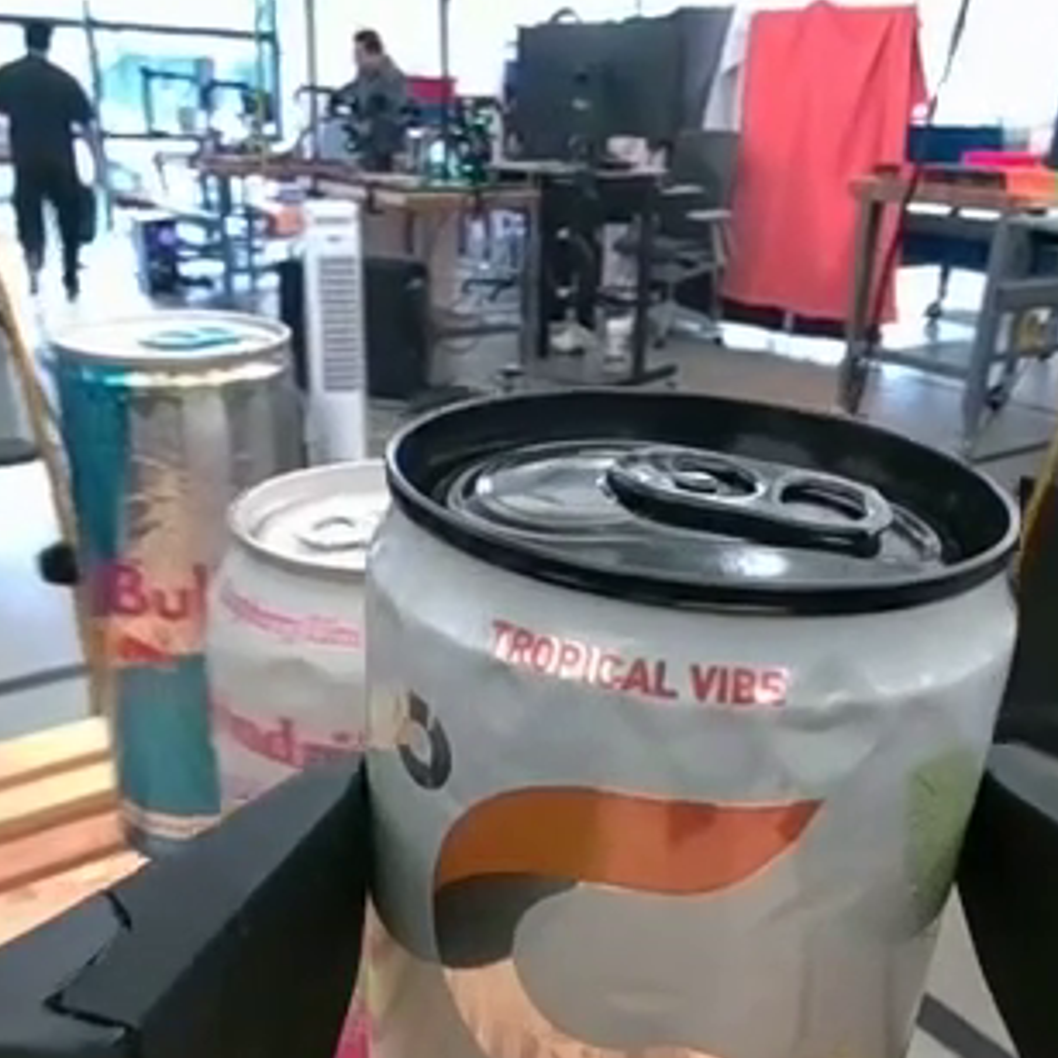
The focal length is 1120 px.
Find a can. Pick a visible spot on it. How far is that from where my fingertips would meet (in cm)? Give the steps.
Where the fingertips would meet: pixel (678, 786), depth ≈ 10.9 cm
Can: pixel (690, 608), depth ≈ 7.9 cm
Ahead = object depth - fingertip depth = 7.9 - 10.9 = -3.0 cm
Right of the fingertips ≈ -0.2 cm
Down from the fingertips ≈ -1.8 cm
Distance = sqrt(ahead^2 + right^2 + down^2) = sqrt((-3.0)^2 + (-0.2)^2 + (-1.8)^2) = 3.5 cm
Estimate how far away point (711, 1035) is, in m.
0.089
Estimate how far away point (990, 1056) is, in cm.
156.6
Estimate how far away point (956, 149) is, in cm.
448.0
